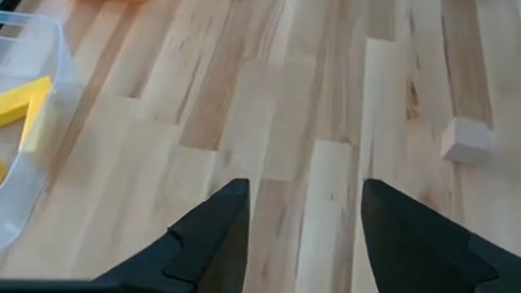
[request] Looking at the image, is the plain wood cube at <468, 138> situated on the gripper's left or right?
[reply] right
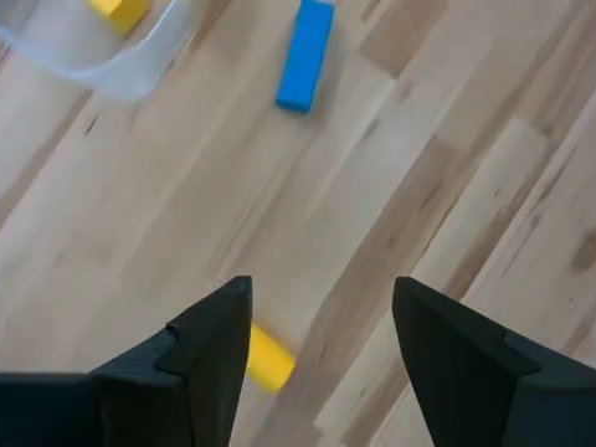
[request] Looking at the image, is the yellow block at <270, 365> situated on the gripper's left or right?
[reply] left
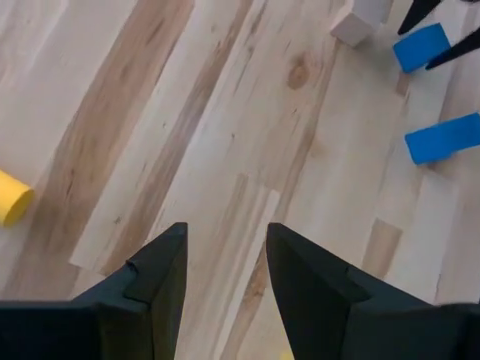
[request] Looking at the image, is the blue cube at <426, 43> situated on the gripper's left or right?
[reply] right
